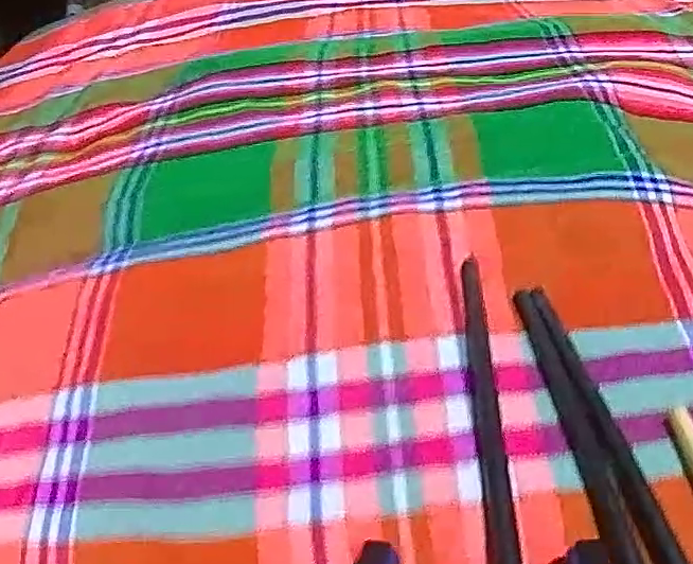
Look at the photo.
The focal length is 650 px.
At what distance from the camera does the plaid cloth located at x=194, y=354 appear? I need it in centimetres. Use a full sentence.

From the viewpoint of this photo, the plaid cloth located at x=194, y=354 is 16.2 centimetres away.

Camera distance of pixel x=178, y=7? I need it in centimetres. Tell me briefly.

The depth of pixel x=178, y=7 is 38.7 centimetres.

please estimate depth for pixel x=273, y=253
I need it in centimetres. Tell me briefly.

In camera coordinates, pixel x=273, y=253 has a depth of 18.2 centimetres.

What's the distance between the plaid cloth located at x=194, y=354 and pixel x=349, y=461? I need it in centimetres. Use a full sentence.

The actual distance between the plaid cloth located at x=194, y=354 and pixel x=349, y=461 is close to 5.2 centimetres.

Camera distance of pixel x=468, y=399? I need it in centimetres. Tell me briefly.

From the lens, pixel x=468, y=399 is about 14.1 centimetres away.

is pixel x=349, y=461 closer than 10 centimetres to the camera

No.

